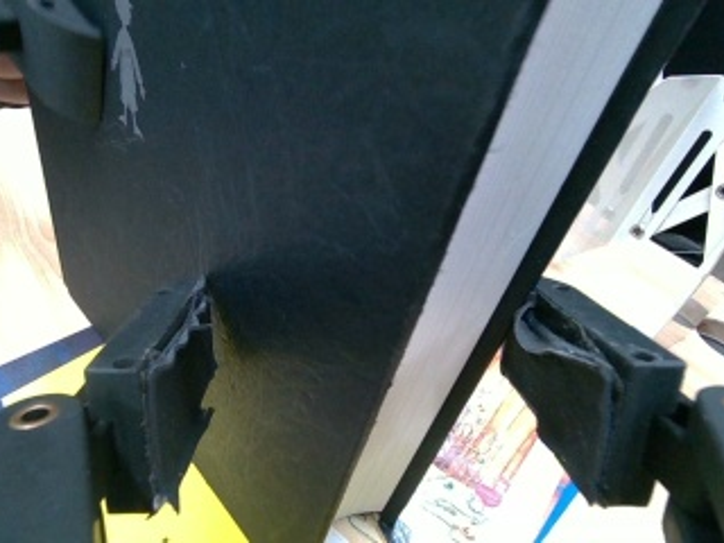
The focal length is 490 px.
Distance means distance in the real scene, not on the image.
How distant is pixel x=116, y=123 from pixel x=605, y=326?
12.7 cm
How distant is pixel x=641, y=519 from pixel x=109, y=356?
26.8 cm
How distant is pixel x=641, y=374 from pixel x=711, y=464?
1.3 cm
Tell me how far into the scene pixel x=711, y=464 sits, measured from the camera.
6.0 cm
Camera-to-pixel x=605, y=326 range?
8.0 cm
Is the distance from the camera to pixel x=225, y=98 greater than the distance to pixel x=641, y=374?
yep
